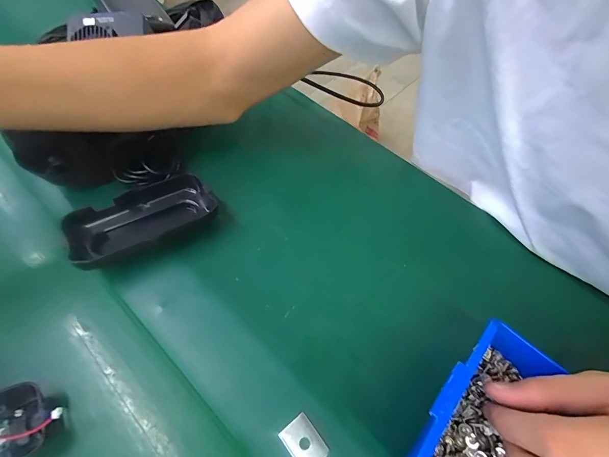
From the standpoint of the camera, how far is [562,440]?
14.2cm

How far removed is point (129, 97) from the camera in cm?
24.7

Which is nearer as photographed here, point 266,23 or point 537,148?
point 537,148

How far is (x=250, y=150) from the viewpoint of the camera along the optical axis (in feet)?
1.16

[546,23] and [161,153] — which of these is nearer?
[546,23]

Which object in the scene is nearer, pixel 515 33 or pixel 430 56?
pixel 515 33

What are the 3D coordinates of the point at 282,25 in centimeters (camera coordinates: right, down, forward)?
(-1.8, -16.7, 25.7)

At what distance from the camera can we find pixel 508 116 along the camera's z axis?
0.22 m

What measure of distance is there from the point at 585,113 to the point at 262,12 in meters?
0.23

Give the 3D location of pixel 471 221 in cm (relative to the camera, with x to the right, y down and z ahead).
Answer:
(17.7, -0.7, 33.3)

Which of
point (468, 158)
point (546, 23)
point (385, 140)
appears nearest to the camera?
point (546, 23)

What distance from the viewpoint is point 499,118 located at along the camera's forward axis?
0.739ft

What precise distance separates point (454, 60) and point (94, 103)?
0.27 meters

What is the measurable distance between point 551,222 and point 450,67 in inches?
5.67

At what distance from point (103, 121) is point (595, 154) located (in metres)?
0.34

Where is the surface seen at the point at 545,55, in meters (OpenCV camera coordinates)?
(0.136, -0.097, 0.176)

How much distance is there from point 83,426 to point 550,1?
367mm

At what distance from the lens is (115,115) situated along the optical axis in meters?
0.25

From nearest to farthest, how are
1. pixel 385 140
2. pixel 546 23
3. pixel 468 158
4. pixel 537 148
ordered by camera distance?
pixel 546 23
pixel 537 148
pixel 468 158
pixel 385 140

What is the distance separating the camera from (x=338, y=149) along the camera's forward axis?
382mm

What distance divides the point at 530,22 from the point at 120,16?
372mm

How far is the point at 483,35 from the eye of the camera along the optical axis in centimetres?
19.9

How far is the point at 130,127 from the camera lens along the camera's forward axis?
262 millimetres
